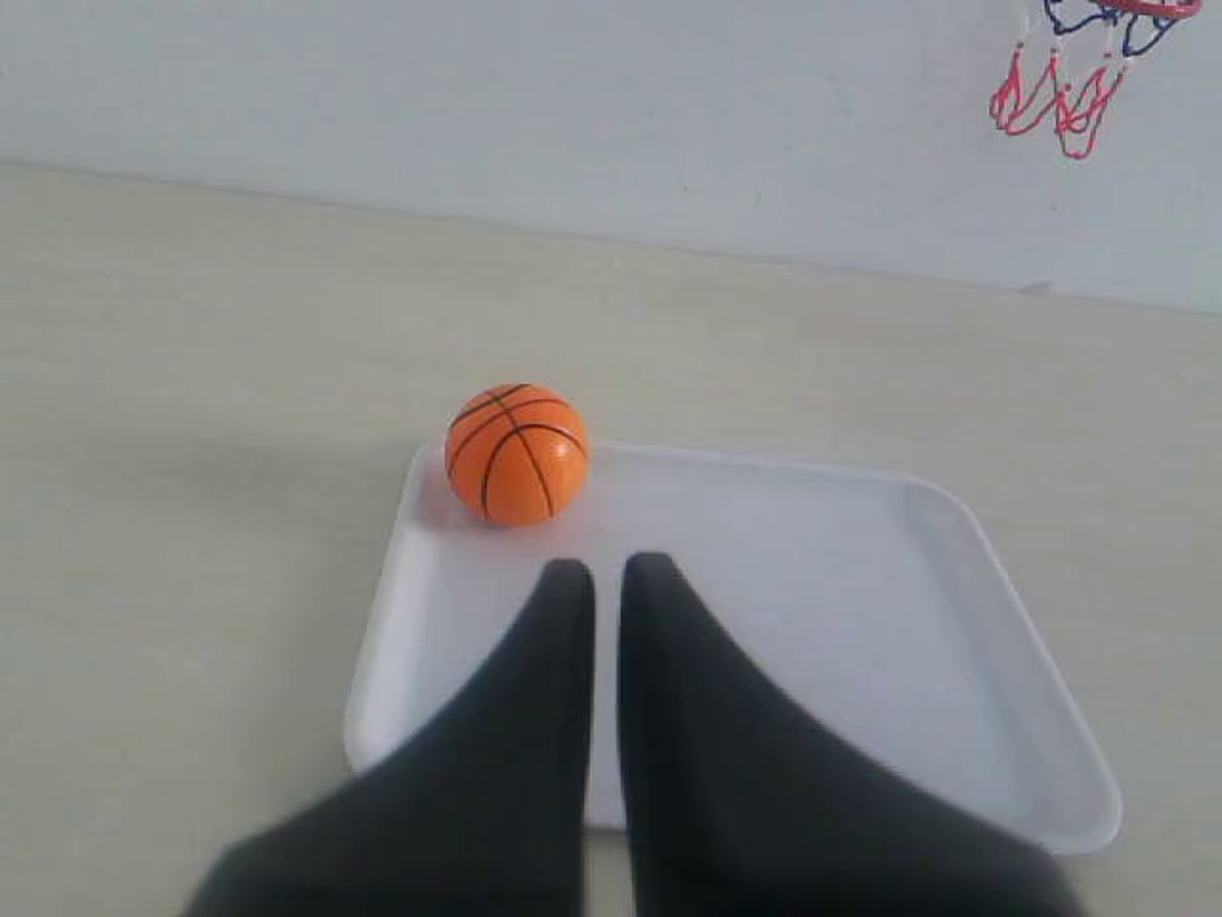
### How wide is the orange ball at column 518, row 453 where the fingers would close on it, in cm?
5.8

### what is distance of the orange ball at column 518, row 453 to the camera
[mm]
369

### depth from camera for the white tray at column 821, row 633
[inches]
14.8

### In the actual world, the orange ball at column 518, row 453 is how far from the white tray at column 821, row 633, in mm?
141

